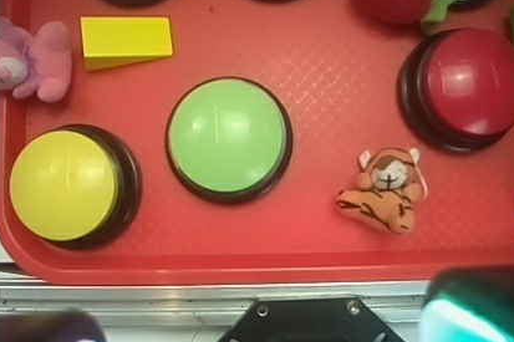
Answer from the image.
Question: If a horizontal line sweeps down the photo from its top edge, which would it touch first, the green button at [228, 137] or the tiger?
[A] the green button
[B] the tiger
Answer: A

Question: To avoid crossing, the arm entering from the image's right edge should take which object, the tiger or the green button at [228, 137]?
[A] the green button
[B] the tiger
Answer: B

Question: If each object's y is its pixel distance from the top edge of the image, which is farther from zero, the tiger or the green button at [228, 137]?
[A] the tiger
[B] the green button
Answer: A

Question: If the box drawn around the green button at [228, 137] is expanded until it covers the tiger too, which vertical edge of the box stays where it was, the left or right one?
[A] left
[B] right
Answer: A

